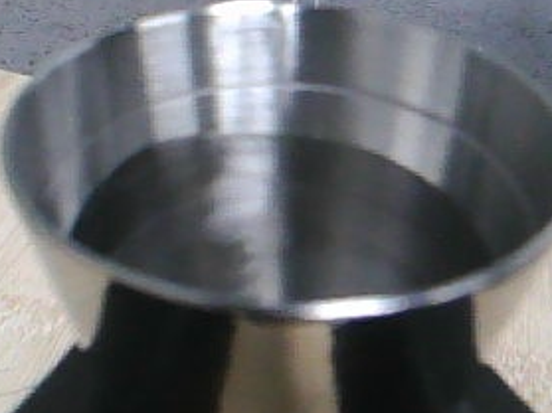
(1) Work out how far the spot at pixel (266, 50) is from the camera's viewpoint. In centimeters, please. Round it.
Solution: about 10 cm
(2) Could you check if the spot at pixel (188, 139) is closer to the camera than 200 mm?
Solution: yes
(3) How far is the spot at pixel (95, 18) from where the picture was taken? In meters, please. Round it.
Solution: about 0.40 m
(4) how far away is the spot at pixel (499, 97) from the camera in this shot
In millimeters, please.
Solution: about 94 mm
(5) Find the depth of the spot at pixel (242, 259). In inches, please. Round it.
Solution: about 4 in
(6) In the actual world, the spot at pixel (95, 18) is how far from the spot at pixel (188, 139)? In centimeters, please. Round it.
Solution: about 32 cm
